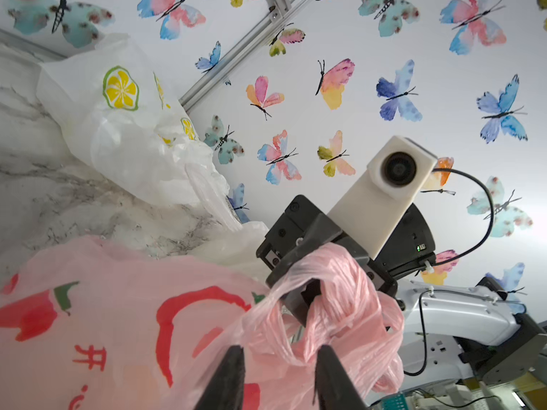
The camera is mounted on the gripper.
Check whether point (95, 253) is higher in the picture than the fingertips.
yes
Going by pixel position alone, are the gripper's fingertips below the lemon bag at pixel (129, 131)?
yes
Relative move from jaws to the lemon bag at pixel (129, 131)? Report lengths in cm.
left: 22.5 cm, up: 3.2 cm and forward: 32.0 cm
